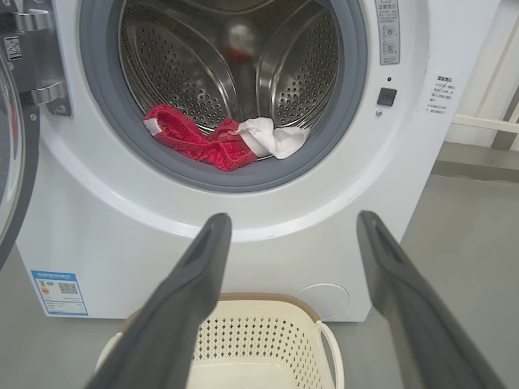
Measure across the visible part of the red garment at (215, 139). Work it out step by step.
True span: about 16.2 cm
Opposite edges: (146, 115), (254, 154)
Apparent span = sqrt((254 - 146)^2 + (154 - 115)^2) = 115 px
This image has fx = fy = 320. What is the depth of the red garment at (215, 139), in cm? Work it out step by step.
Distance from the camera = focal length * true span / apparent span = 320 * 16.2 / 115 = 45.1 cm
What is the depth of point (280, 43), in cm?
68.7
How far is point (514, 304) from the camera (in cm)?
78.9
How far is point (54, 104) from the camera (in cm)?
36.8
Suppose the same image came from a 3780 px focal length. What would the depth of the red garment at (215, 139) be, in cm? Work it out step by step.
Distance from the camera = focal length * true span / apparent span = 3780 * 16.2 / 115 = 532.5 cm
